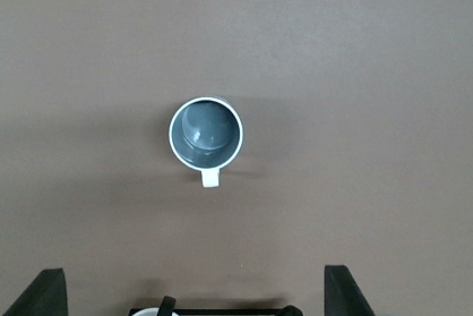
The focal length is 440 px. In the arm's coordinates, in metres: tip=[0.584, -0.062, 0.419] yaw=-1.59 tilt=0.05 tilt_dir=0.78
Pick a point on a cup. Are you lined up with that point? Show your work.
Cup: at (207, 131)
Where the gripper would land: (223, 134)
Error right in the image ≈ -0.021 m
Error up in the image ≈ 0.003 m
Image right, in the arm's axes = (cos(yaw), sin(yaw)) = (cos(-1.59), sin(-1.59)) = (-0.019, -1.000)
Image up, in the arm's axes = (-sin(yaw), cos(yaw)) = (1.000, -0.019)
Move = error right * image right + error up * image up = -0.021 * (-0.019, -1.000) + 0.003 * (1.000, -0.019) = (0.003, 0.021) m
New position = tip + move = (0.584, -0.062) + (0.003, 0.021) = (0.587, -0.041) m
Length of the move = sqrt(0.003^2 + 0.021^2) = 0.021 m
Lined up (within 0.02 m)? 0.021 >= 0.02, so no
